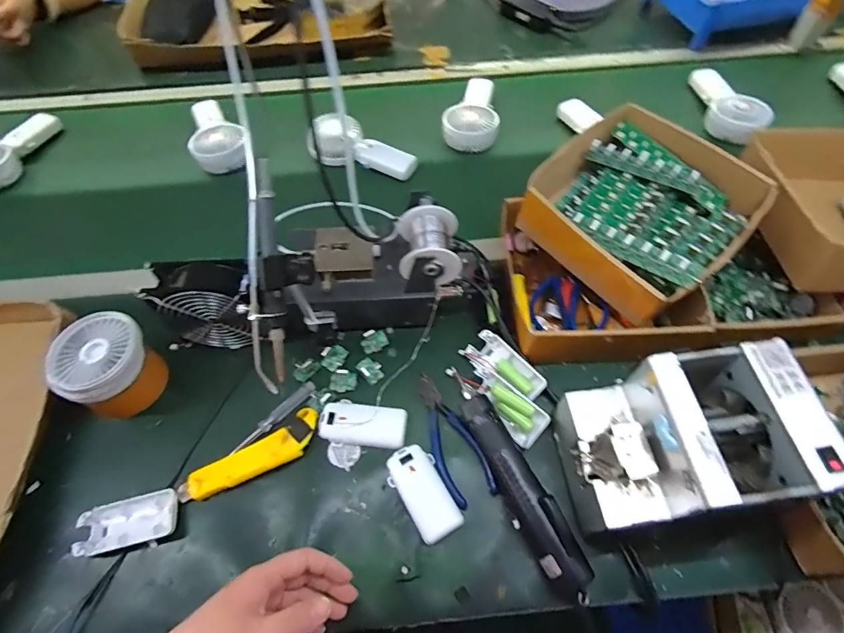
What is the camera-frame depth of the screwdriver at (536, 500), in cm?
45.6
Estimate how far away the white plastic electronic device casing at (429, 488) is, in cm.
47.2
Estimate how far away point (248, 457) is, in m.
0.48
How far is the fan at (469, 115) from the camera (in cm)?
78.7
